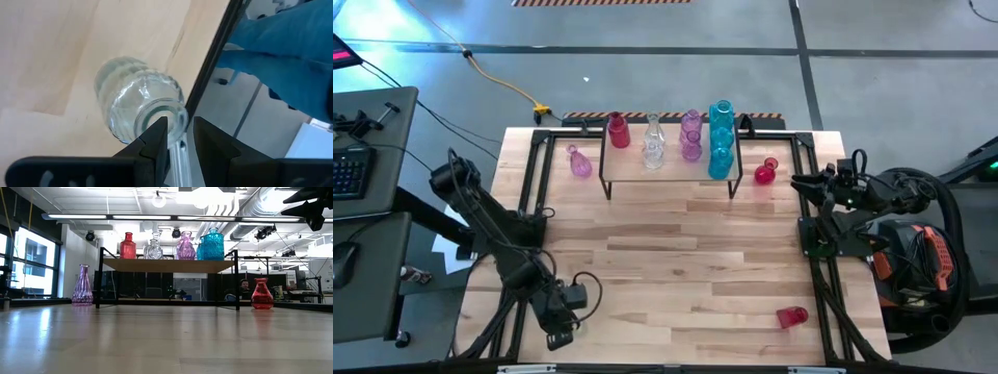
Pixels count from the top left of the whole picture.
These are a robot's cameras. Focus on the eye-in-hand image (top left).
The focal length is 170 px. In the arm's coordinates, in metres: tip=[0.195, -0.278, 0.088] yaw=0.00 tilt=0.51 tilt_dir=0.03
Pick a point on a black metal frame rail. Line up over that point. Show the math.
Black metal frame rail: at (213, 57)
Where the gripper would land: (134, 87)
Offset right in the picture ≈ 0.114 m
Offset up in the picture ≈ 0.026 m
Picture right, in the arm's axes = (cos(yaw), sin(yaw)) = (cos(0.00), sin(0.00)) = (1.000, 0.000)
Picture up, in the arm's axes = (-sin(yaw), cos(yaw)) = (0.000, 1.000)
Move = offset right × picture right + offset up × picture up = 0.114 × (1.000, 0.000) + 0.026 × (0.000, 1.000) = (0.114, 0.026) m
New position = tip + move = (0.195, -0.278) + (0.114, 0.026) = (0.309, -0.252) m
Length of the move = √(0.114² + 0.026²) = 0.117 m
Already lined up (within 0.02 m)? 0.117 ≥ 0.02, so no
